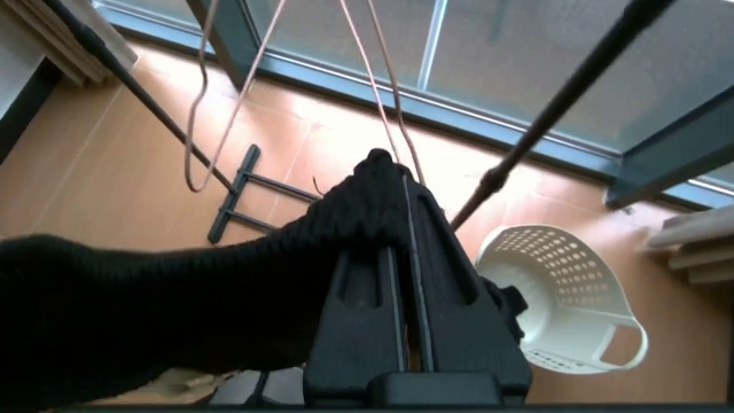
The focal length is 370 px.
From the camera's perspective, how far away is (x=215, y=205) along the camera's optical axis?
4.548 feet

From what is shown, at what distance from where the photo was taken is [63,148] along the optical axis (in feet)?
4.762

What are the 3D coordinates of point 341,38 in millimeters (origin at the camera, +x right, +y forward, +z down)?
(-83, 1285, -583)

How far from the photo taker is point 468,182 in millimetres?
1392

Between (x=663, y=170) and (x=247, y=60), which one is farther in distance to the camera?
(x=247, y=60)

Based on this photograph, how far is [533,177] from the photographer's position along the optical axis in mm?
1399

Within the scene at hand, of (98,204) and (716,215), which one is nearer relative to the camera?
(716,215)

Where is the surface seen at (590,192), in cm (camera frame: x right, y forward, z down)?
(83.8, 138.2, -5.6)

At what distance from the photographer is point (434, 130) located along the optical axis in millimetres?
1451

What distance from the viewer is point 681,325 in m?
1.250

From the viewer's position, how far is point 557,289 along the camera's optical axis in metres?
1.214

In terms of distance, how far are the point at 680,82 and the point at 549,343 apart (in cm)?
81.9

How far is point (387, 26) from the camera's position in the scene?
116.6 cm

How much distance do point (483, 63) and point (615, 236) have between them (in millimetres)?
789

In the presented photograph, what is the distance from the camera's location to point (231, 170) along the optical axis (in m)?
1.425

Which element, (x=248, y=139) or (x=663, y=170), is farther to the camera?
(x=248, y=139)

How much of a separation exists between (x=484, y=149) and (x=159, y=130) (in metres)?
1.277

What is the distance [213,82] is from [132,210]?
1.979 ft

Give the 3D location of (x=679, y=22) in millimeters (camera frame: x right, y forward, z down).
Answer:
(723, 851, -425)

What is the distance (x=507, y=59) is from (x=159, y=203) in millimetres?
1301

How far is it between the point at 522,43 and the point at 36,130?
5.954 feet
